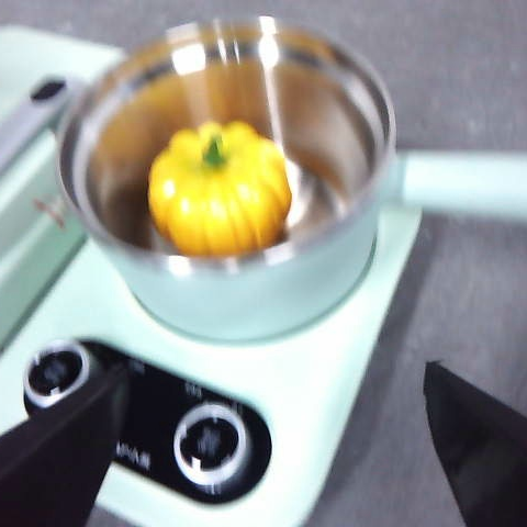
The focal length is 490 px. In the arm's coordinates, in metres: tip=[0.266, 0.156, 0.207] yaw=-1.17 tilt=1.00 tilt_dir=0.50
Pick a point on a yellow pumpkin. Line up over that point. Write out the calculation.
Yellow pumpkin: pixel (219, 191)
Going straight down, the gripper lands at: (316, 486)
Offset right in the image ≈ -0.039 m
Offset up in the image ≈ 0.126 m
Image right, in the arm's axes = (cos(yaw), sin(yaw)) = (cos(-1.17), sin(-1.17)) = (0.390, -0.921)
Image up, in the arm's axes = (-sin(yaw), cos(yaw)) = (0.921, 0.390)
Move = offset right * image right + offset up * image up = -0.039 * (0.390, -0.921) + 0.126 * (0.921, 0.390) = (0.101, 0.085) m
Target = tip + move = (0.266, 0.156) + (0.101, 0.085) = (0.367, 0.241) m
Length of the move = sqrt(0.101^2 + 0.085^2) = 0.132 m
Already lined up (within 0.02 m)? 0.132 >= 0.02, so no
